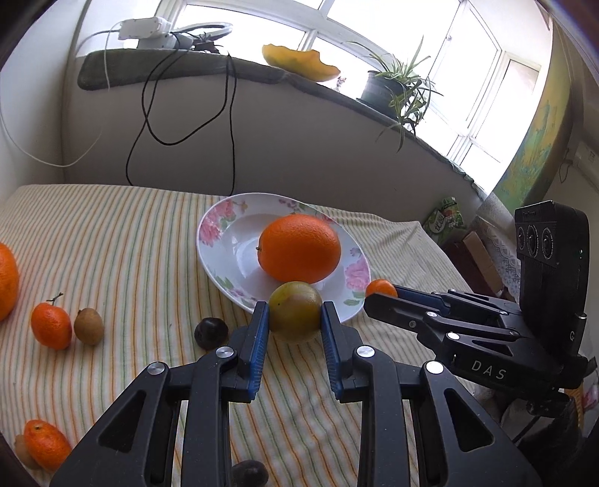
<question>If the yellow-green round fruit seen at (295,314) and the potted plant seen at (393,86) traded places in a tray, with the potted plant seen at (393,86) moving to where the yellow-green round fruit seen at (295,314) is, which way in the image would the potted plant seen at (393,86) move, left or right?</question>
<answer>Left.</answer>
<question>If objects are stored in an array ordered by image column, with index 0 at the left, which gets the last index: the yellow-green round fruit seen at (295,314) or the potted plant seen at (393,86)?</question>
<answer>The potted plant.</answer>
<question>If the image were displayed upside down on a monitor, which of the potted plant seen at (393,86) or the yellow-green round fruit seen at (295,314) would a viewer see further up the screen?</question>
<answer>The yellow-green round fruit.</answer>
